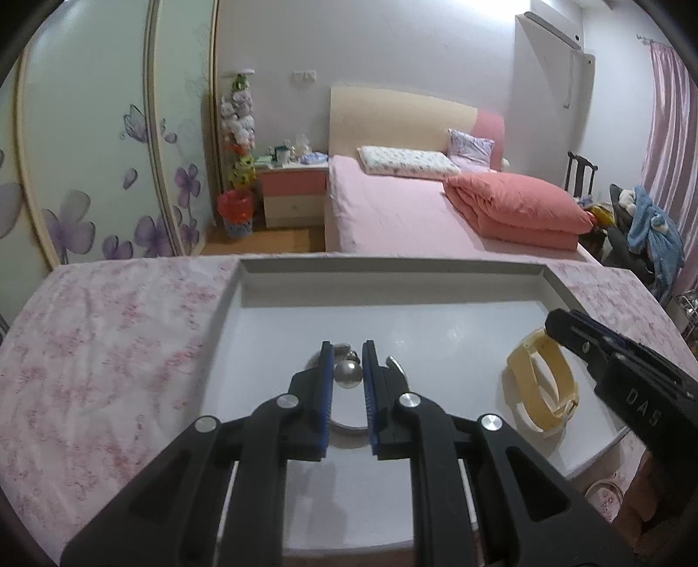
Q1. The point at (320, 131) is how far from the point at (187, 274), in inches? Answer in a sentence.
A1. The distance of the point at (187, 274) from the point at (320, 131) is about 75.4 in.

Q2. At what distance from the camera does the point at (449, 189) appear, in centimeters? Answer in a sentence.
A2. In this image, the depth of the point at (449, 189) is roughly 133.5 cm.

